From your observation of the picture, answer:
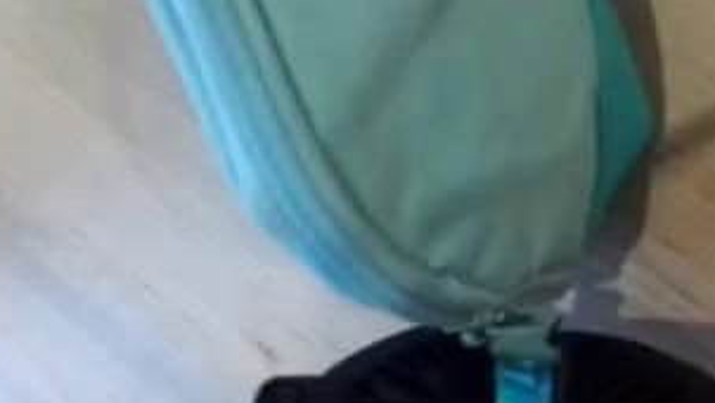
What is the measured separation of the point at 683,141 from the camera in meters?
0.195

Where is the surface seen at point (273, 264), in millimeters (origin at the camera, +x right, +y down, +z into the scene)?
(-24, 19, 262)

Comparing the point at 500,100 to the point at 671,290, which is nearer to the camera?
the point at 500,100

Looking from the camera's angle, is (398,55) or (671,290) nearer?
(398,55)

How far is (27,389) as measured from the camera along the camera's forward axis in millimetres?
324

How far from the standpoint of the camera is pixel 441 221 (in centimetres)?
17.4

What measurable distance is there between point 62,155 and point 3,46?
41mm

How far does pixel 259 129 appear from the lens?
0.544ft

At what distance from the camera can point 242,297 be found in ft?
0.883

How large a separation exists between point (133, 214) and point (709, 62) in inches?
7.13

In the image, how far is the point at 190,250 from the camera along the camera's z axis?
0.910ft

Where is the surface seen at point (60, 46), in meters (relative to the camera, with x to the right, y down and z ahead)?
(-0.090, -0.048, 0.295)

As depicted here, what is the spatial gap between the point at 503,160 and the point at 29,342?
0.684 feet

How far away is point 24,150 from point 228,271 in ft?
0.285

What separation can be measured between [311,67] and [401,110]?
0.019 m

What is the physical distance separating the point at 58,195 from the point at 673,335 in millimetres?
203

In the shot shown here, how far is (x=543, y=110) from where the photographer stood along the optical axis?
0.596ft

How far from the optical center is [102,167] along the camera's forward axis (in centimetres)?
29.2

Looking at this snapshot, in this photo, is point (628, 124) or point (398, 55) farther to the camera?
point (628, 124)

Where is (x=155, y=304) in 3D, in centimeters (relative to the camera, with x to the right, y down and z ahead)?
(-6.2, 3.3, 28.8)

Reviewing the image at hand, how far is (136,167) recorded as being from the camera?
0.285m
